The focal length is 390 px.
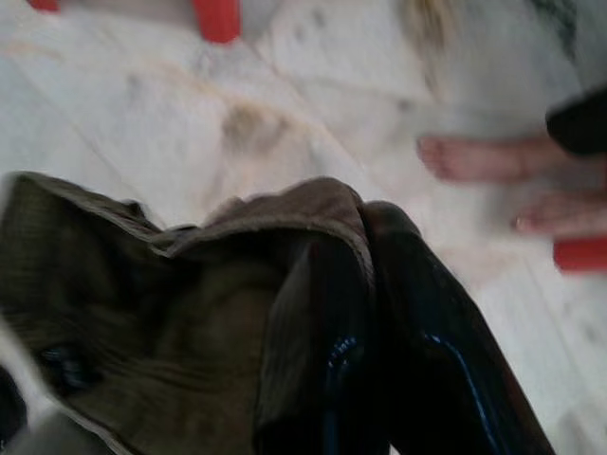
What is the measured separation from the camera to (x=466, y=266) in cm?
77.9

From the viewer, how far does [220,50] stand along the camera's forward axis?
26.50 inches

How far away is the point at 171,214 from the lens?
63.6 centimetres

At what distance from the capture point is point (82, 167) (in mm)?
617

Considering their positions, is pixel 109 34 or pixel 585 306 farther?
pixel 585 306

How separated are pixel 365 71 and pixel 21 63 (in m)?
0.59

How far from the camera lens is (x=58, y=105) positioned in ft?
2.03

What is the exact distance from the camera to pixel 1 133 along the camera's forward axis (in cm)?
60.0

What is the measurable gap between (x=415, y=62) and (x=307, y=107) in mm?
267

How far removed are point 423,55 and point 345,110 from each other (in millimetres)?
228

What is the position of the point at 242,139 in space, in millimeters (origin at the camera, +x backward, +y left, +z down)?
(-668, 106, -151)

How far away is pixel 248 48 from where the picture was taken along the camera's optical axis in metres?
0.68

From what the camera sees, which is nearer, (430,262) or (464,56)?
(430,262)

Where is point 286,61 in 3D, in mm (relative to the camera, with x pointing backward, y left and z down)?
(-696, 29, -302)

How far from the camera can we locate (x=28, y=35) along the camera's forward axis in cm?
61.9

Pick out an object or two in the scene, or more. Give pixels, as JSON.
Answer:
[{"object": "olive garment", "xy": [160, 323]}]

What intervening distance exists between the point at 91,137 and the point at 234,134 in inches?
9.11

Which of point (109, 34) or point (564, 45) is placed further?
point (564, 45)
